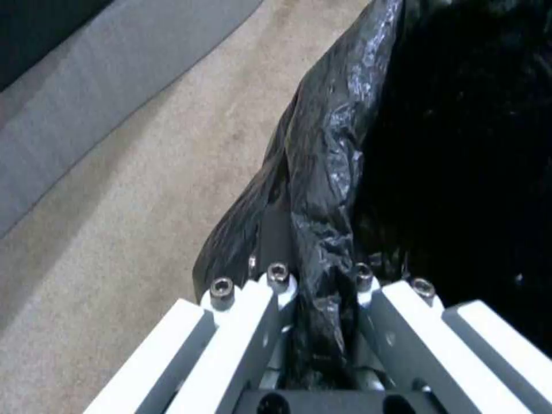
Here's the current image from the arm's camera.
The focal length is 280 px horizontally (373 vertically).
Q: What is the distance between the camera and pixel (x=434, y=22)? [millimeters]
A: 157 millimeters.
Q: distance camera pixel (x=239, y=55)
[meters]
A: 0.767 meters.
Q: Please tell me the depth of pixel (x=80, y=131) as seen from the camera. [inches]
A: 21.1 inches.
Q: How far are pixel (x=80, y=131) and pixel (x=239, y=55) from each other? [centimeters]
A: 41.4 centimeters.
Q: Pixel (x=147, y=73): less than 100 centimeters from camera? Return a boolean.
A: True
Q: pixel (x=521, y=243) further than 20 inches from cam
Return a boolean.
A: False
